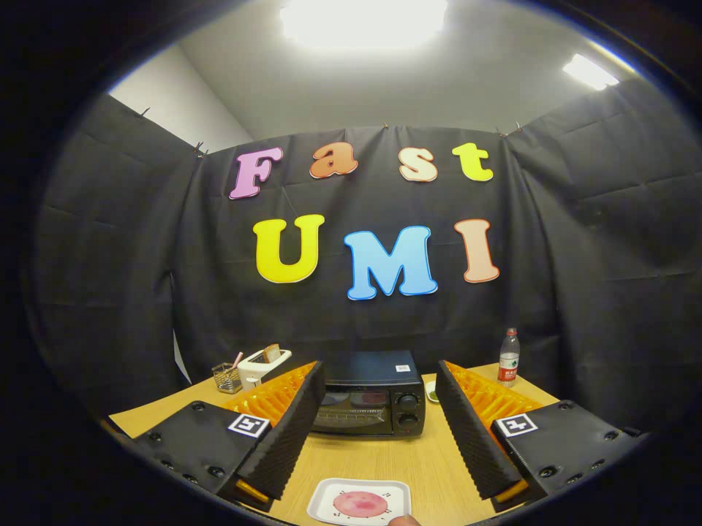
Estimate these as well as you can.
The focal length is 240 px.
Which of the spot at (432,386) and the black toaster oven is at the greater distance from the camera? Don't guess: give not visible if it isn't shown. the spot at (432,386)
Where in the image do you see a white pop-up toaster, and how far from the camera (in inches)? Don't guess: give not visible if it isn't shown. (262,364), 23.1 inches
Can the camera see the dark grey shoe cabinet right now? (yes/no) no
